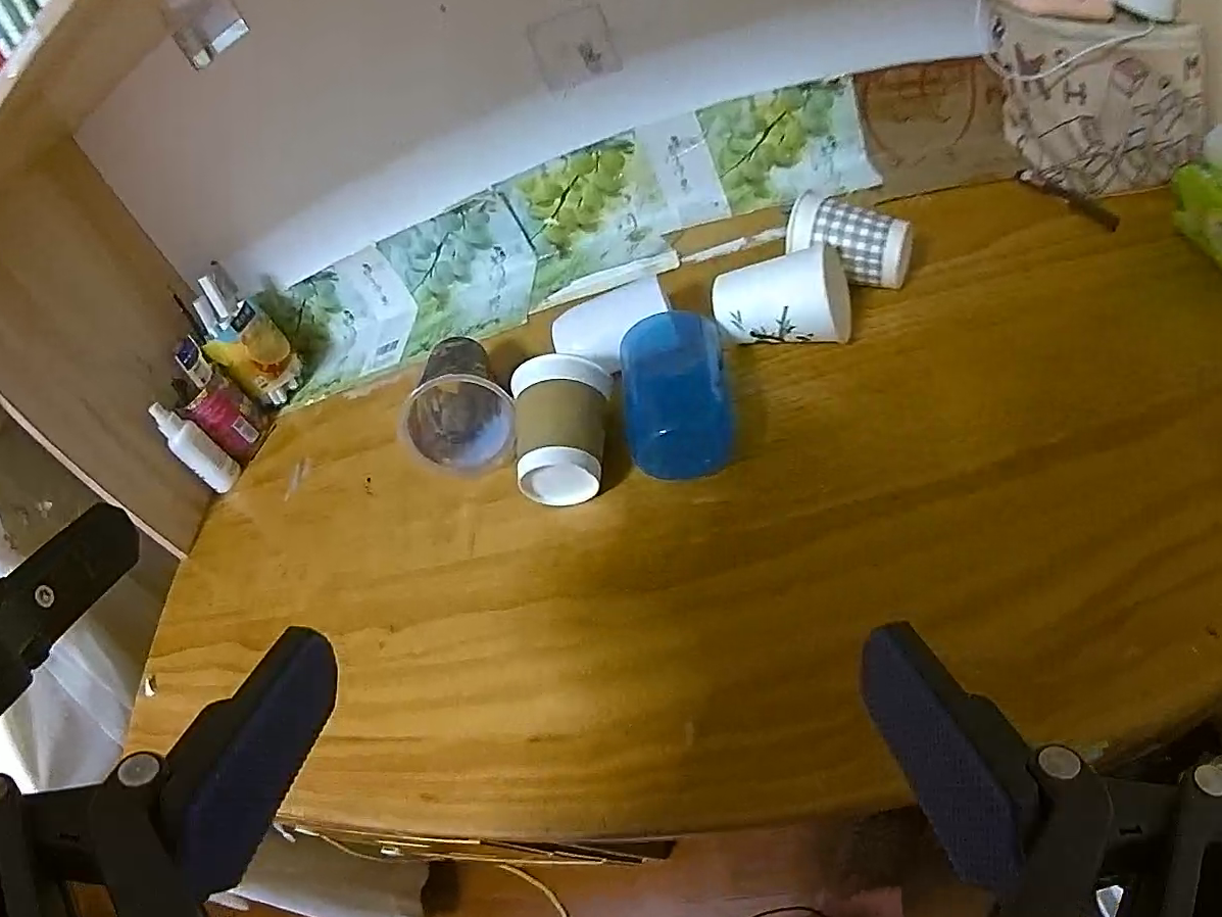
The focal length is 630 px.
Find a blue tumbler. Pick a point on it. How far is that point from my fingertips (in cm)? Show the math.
Where the fingertips would meet: pixel (605, 620), depth ≈ 12.9 cm
Blue tumbler: pixel (679, 411), depth ≈ 36.6 cm
Forward = object depth − fingertip depth = 36.6 − 12.9 = 23.7 cm
Right of the fingertips ≈ 4.5 cm
Down from the fingertips ≈ -5.7 cm
Total distance = √(forward² + right² + down²) = √(23.7² + 4.5² + (-5.7)²) = 24.8 cm
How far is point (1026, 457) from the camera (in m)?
0.305
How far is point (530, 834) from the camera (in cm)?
28.6
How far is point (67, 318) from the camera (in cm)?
47.1
